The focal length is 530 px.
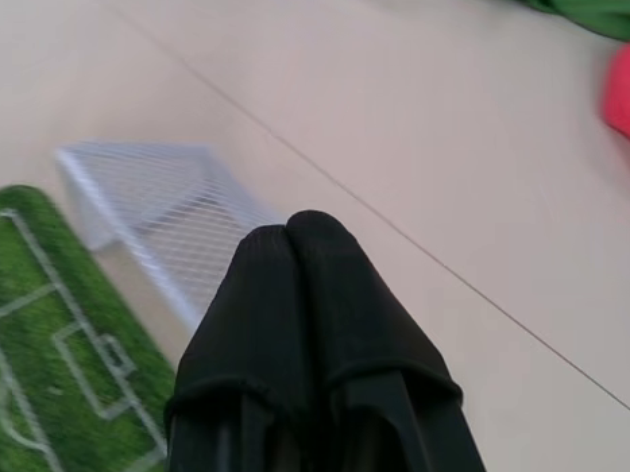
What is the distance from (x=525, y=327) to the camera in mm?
235

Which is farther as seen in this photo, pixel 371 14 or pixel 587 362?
pixel 371 14

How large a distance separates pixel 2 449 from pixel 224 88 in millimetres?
219

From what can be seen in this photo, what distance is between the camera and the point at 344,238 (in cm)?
8.2

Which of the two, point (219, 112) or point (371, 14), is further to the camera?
point (371, 14)

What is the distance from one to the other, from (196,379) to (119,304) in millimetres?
158

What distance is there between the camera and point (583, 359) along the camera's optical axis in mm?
230

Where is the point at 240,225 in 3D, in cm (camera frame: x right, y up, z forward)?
(-3.3, 0.5, 23.6)

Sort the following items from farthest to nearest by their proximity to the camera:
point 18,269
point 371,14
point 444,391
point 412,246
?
point 371,14 > point 412,246 > point 18,269 > point 444,391

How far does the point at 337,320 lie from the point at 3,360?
0.168 m

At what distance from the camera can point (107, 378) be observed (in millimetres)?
185

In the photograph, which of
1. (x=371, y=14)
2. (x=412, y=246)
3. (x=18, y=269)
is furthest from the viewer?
(x=371, y=14)

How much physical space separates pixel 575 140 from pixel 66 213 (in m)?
0.288

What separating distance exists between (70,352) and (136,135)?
0.126 metres

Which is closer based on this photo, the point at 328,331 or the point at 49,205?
the point at 328,331

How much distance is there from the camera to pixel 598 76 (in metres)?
0.370

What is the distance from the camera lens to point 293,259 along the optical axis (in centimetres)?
7.9

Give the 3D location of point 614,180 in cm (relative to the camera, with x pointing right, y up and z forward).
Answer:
(16.6, 3.2, 31.1)

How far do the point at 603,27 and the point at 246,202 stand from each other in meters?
0.333

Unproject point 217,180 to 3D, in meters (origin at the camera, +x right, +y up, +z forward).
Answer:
(-0.047, 0.027, 0.254)

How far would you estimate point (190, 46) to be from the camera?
33.7 cm

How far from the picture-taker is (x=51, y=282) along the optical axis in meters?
0.206

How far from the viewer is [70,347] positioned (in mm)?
191
